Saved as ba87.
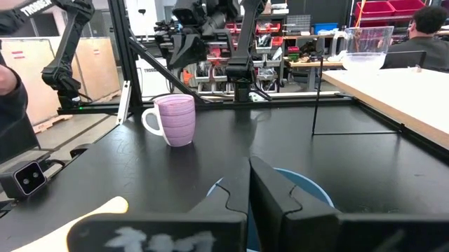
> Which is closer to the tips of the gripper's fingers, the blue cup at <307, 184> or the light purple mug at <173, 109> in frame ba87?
the blue cup
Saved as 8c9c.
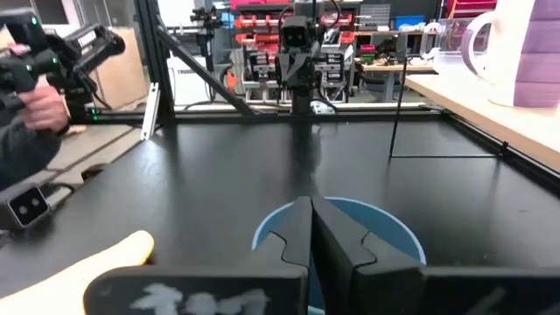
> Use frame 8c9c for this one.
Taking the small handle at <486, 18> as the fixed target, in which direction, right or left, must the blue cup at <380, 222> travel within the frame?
right
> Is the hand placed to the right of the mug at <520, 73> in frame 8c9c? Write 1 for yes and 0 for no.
0
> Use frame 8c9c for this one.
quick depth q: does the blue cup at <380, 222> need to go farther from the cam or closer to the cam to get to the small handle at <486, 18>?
farther
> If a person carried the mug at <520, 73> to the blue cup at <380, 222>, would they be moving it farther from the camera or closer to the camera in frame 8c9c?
closer
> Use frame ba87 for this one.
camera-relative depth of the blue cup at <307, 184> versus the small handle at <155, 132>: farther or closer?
closer
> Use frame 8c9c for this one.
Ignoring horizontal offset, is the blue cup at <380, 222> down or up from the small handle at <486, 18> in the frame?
down
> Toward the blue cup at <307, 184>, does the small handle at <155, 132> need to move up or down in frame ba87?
down
